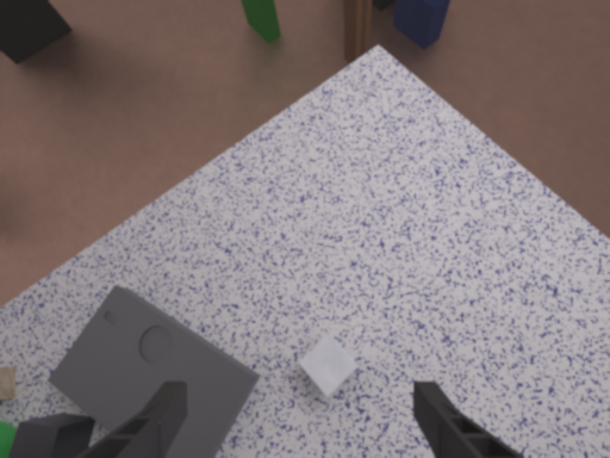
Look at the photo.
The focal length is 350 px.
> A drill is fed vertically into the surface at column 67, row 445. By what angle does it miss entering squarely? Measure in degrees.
90
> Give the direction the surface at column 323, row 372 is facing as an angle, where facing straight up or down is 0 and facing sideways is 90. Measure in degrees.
0
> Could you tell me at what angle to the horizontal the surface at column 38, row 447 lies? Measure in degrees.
0
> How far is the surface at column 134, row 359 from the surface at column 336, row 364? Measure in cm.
22.9
